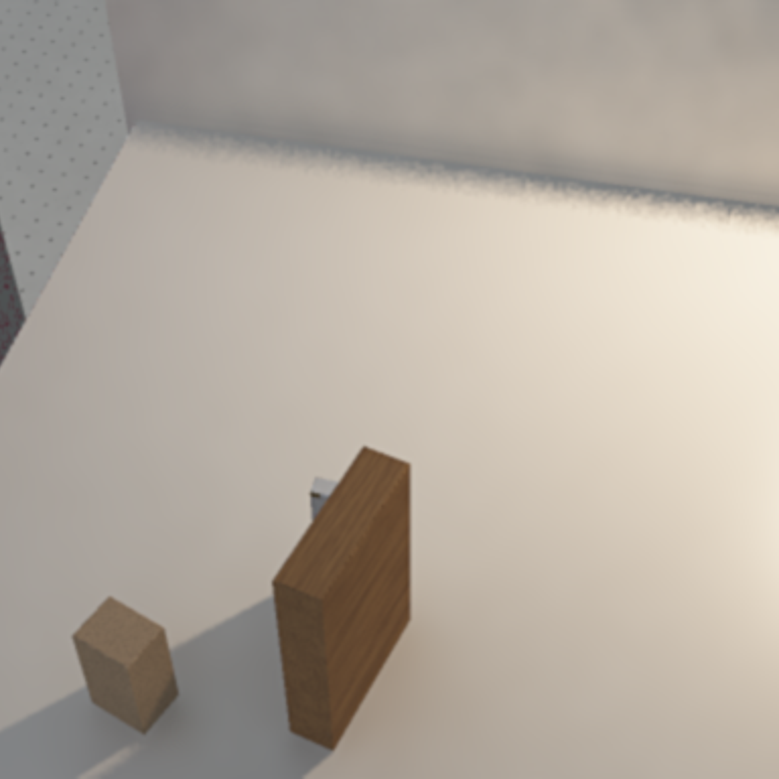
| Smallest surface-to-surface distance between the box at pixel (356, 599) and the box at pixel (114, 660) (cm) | 7.7 |
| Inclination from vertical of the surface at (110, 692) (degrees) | 0 |
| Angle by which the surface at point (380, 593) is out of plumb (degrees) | 0 |
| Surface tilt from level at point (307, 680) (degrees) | 90 |
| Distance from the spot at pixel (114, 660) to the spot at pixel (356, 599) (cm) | 14.9 |
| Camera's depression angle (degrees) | 47 |
